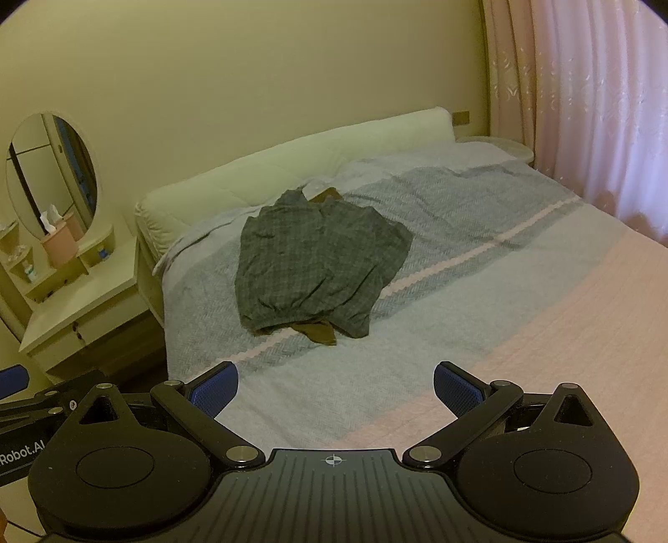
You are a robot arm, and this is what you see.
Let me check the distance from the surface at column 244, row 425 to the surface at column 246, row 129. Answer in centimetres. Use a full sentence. The straight-line distance between the surface at column 244, row 425 and the surface at column 246, row 129 is 100.9 centimetres.
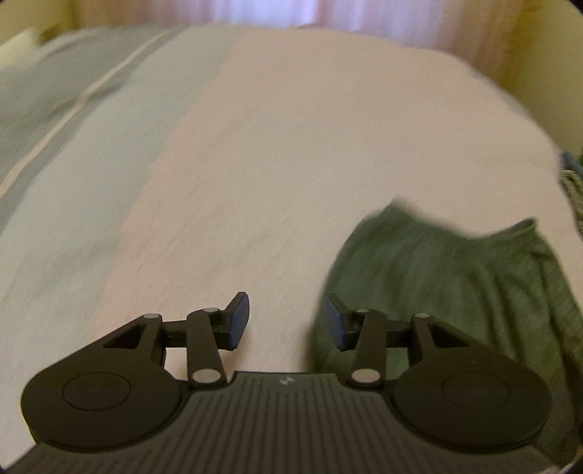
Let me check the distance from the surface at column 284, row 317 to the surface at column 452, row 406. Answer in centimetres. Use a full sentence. The straight-line distance between the surface at column 284, row 317 and the surface at column 452, row 406 is 14.2 centimetres.
